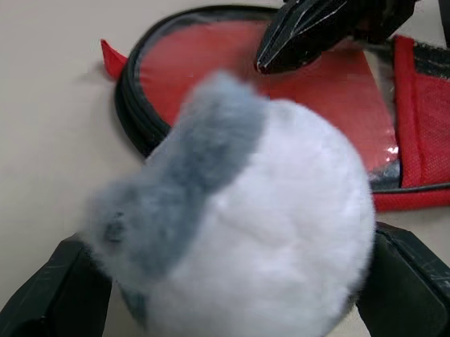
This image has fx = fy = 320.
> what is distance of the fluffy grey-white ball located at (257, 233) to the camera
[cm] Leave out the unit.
6.1
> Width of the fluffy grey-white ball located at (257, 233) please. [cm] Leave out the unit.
6.5
